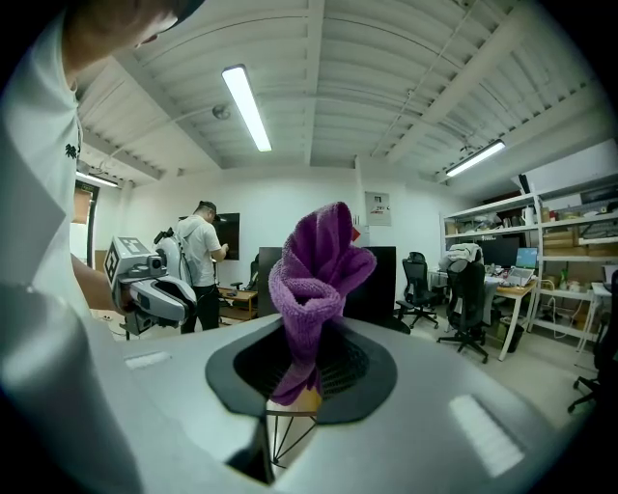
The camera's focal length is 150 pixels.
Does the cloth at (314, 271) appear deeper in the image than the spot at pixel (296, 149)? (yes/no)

No

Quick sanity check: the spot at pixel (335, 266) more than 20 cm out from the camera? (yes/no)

No

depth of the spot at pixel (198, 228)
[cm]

Approximately 95.2 cm

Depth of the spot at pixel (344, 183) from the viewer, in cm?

Approximately 242.9 cm

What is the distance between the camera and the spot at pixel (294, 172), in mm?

Approximately 2397 mm

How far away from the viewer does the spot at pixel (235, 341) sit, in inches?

Approximately 2.5 in

